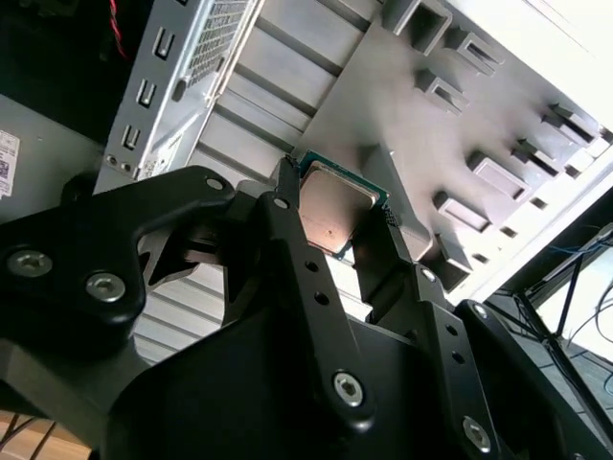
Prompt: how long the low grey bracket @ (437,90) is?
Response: 0.046 meters.

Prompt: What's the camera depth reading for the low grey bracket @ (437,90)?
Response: 0.296 meters.

